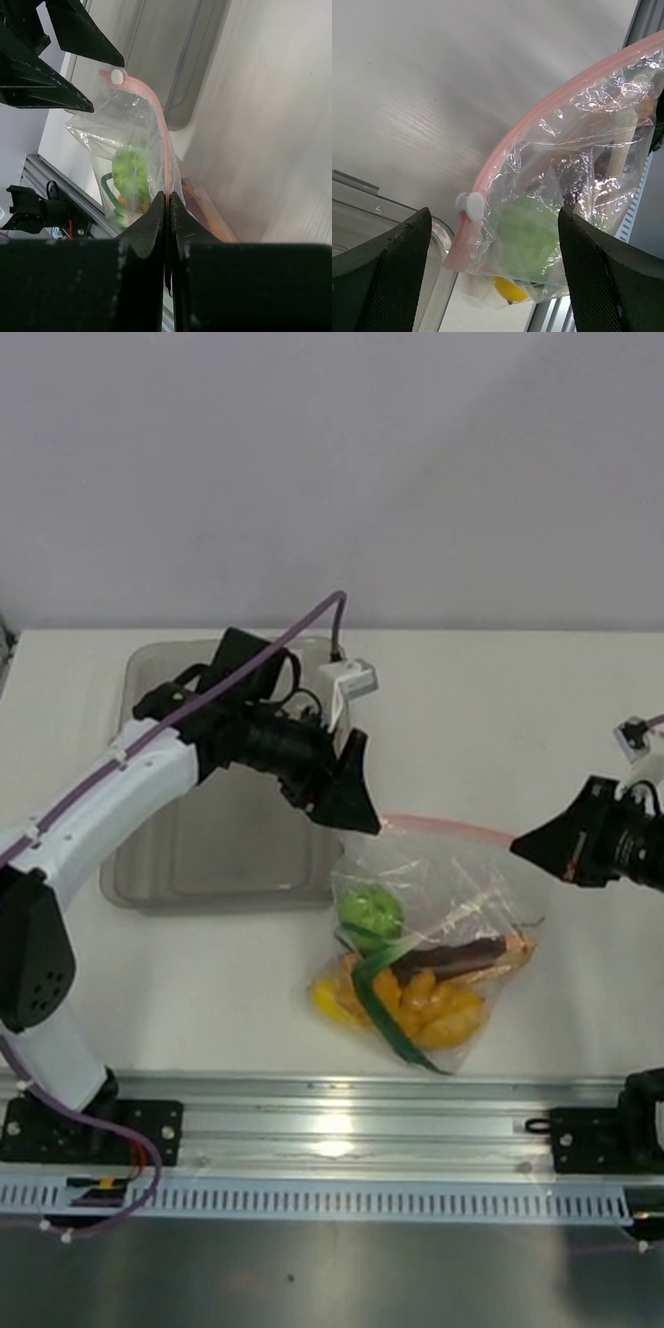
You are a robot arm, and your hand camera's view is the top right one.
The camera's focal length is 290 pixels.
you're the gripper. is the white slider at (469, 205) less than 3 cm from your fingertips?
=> yes
